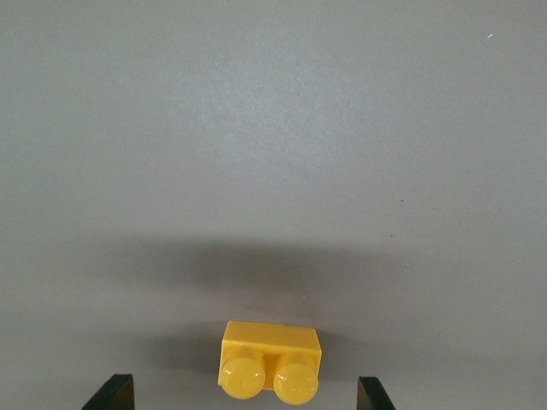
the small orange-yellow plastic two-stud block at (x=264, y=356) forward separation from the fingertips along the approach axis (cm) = 7.8
